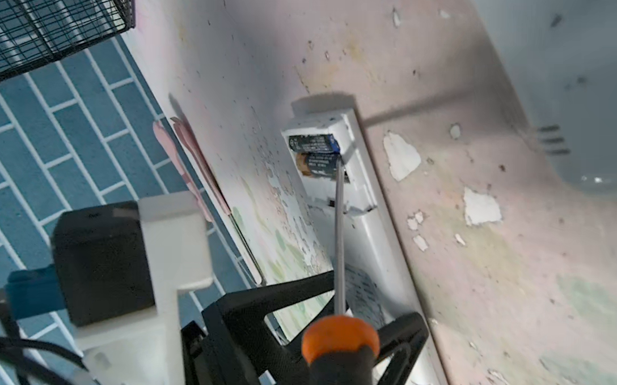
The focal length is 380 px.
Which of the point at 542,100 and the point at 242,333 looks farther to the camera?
the point at 242,333

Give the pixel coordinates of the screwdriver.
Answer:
(337, 230)

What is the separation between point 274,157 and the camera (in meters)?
0.261

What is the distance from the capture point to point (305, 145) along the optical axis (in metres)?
0.177

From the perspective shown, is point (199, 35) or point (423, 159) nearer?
point (423, 159)

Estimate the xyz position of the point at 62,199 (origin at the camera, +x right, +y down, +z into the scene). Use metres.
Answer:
(-0.348, 0.010, 0.577)

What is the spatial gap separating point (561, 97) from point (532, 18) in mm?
14

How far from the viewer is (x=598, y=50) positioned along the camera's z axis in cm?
5.7

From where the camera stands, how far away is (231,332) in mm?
177

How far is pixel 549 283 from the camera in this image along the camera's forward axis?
0.109 metres

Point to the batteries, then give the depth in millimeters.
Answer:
(317, 146), 171 millimeters

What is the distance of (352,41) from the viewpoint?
0.443 feet

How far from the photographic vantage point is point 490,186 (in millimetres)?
111

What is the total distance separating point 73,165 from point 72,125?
2.15 inches

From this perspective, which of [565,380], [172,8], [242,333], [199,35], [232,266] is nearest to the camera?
[565,380]

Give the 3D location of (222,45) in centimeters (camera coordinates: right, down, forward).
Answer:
(-5.2, -8.5, 24.4)

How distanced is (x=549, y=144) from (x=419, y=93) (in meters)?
0.051

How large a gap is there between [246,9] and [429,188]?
125mm

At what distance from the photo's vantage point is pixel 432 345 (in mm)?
187
